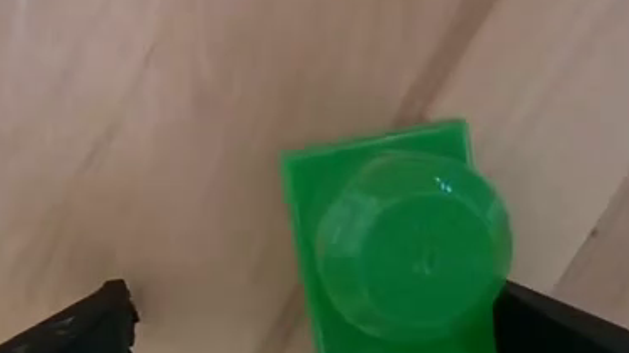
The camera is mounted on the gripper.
Prompt: what correction lines the end effector up with the green two-stud block at (411, 295)? horizontal and vertical
Reply in plain English.
Response: Needs 1.1 centimeters right and 1.9 centimeters up to point at the green two-stud block at (411, 295).

